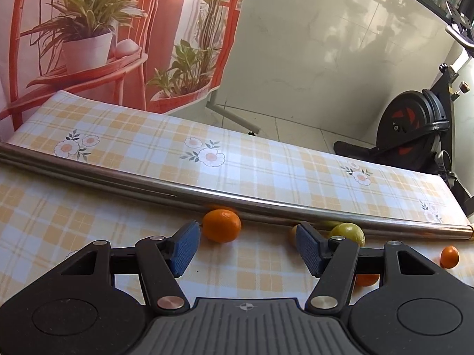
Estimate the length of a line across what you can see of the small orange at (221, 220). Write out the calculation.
Real size ≈ 3.5 cm
Edges: (220, 242), (222, 209)
Size in the image = √((222 - 220)² + (242 - 209)²) = 33 px
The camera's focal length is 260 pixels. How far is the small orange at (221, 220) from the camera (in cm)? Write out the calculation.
Distance from the camera = focal length · real size / size in the image = 260 · 3.5 / 33 = 27.6 cm
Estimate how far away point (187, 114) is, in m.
1.059
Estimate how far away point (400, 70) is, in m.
1.288
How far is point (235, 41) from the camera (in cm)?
117.0
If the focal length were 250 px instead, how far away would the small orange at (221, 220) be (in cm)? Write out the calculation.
Distance from the camera = focal length · real size / size in the image = 250 · 3.5 / 33 = 26.5 cm
